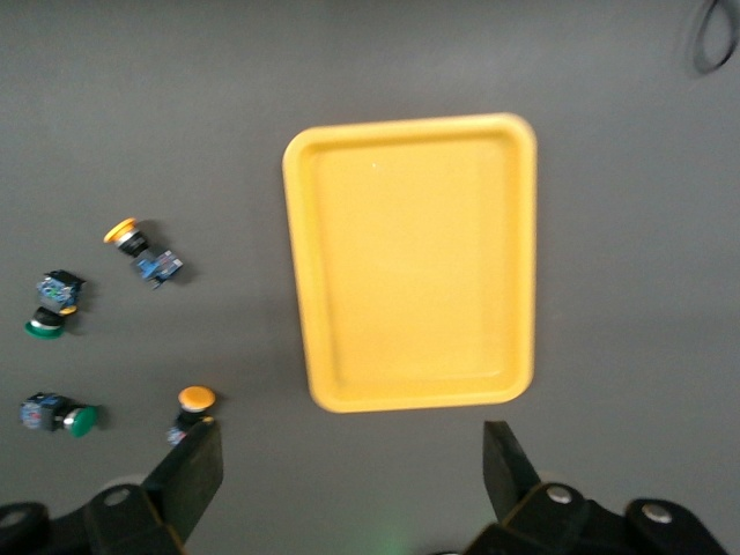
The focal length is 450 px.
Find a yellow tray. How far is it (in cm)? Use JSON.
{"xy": [409, 266], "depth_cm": 53.0}
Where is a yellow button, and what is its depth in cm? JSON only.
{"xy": [197, 399], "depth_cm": 56.2}
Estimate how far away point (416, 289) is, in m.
0.538
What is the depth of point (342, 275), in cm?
53.4
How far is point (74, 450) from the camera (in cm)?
60.9
